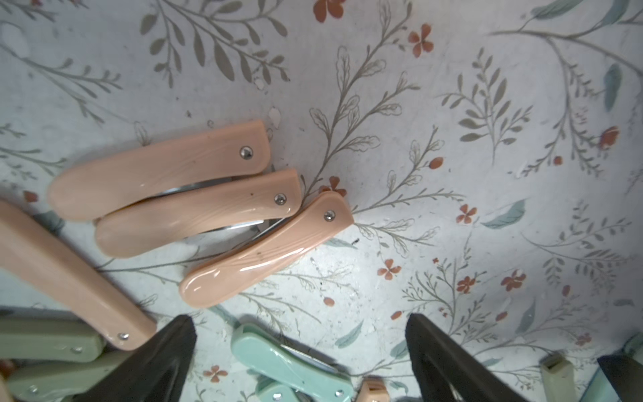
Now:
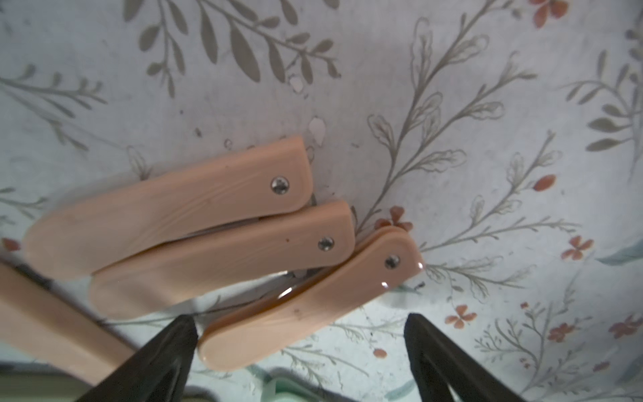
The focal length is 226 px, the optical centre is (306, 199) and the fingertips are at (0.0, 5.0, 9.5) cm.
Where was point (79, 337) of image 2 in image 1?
[83, 277]
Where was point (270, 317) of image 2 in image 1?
[238, 259]
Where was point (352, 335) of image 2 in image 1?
[306, 284]
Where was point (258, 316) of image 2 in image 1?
[229, 258]
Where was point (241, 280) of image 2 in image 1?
[217, 227]
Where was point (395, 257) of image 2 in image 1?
[331, 212]
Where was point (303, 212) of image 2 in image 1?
[264, 174]
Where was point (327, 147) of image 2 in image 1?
[281, 129]
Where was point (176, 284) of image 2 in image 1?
[167, 227]
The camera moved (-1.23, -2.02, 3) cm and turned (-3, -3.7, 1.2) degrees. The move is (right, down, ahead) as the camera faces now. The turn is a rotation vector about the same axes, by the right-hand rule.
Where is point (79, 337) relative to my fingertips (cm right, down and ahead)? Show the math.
In image 1: (83, 277)
Lens distortion: small
Corrected for the turn = (83, 277) rotated by (3, 3.7, -1.2) degrees = (115, 264)
Parallax in y = 264 - 337 = -73 px
Pixels from centre = 264 - 199 = 65 px
Depth = (focal length * move down - pixels from centre * move ahead) / parallax = (226 * (-2.02) - 65 * 3) / (-73) = (-456.52 - 195) / (-73) = -651.52 / (-73) = 8.9 cm
Right of the camera: about -9.0 cm
Down from the camera: about 5.2 cm
Offset = (right, down, depth) - fingertips = (-9.0, 5.2, 8.9) - (0.0, 5.0, 9.5) = (-9.0, 0.2, -0.6) cm
Between the fingers? no
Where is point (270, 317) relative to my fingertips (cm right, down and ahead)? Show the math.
In image 1: (238, 259)
Lens distortion: small
Corrected for the turn = (238, 259) rotated by (3, 3.7, -1.2) degrees = (255, 247)
Parallax in y = 247 - 317 = -70 px
Pixels from centre = 247 - 199 = 48 px
Depth = (focal length * move down - pixels from centre * move ahead) / parallax = (226 * (-2.02) - 48 * 3) / (-70) = (-456.52 - 144) / (-70) = -600.52 / (-70) = 8.6 cm
Right of the camera: about -1.4 cm
Down from the camera: about 4.2 cm
Offset = (right, down, depth) - fingertips = (-1.4, 4.2, 8.6) - (0.0, 5.0, 9.5) = (-1.4, -0.8, -0.9) cm
Between the fingers? maybe
